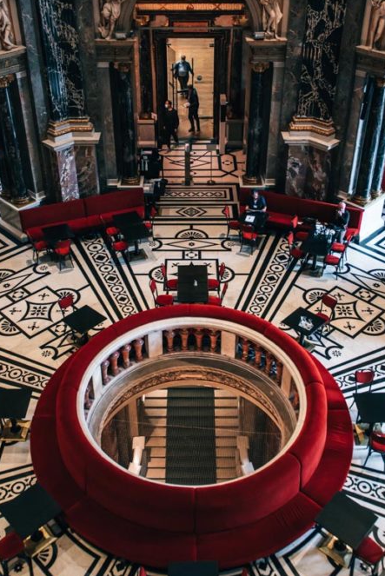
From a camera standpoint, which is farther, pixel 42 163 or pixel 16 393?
pixel 42 163

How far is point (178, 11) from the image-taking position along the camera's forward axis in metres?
18.1

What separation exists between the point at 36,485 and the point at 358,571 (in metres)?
4.35

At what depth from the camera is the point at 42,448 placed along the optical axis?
1014cm

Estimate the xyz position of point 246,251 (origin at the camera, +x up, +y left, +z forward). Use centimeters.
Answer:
(83, -121, 1507)

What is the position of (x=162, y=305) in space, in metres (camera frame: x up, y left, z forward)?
(-0.32, 0.58, 12.77)

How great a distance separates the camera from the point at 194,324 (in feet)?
38.5

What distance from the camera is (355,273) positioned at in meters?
14.4

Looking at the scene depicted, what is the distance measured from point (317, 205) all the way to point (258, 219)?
1.43 meters

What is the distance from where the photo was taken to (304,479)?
9.46m

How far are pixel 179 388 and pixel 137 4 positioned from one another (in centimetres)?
1106

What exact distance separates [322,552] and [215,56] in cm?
1464

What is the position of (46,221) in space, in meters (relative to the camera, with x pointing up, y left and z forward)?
(1.52, 3.35, 15.28)

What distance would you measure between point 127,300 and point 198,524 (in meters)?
5.59

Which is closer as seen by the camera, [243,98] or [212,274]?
[212,274]

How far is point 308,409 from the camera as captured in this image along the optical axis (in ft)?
33.0

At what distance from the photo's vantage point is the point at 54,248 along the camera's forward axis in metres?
14.6

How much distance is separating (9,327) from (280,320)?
5143 mm

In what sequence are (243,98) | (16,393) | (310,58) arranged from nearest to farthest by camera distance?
(16,393) < (310,58) < (243,98)

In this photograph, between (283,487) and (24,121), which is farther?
(24,121)

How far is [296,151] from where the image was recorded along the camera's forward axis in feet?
51.4

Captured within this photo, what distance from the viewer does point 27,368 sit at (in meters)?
11.8

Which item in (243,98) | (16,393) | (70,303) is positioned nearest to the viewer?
(16,393)
